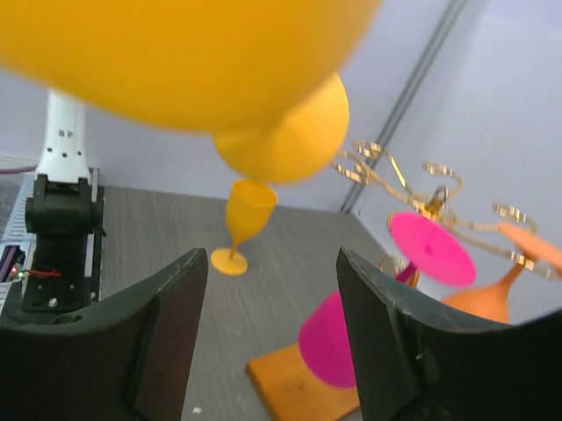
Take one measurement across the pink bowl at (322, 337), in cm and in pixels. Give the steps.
Real span ≈ 7.2 cm
Opposite edges: (317, 309), (331, 385)
Apparent span = √((331 - 317)² + (385 - 309)²) = 77 px
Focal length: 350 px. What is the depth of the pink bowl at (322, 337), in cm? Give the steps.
Distance = focal length × real span / apparent span = 350 × 7.2 / 77 = 32.7 cm
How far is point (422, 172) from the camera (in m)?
0.898
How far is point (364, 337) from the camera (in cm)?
10.7
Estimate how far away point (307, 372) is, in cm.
50.5
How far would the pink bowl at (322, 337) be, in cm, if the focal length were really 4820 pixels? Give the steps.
Distance = focal length × real span / apparent span = 4820 × 7.2 / 77 = 450.7 cm
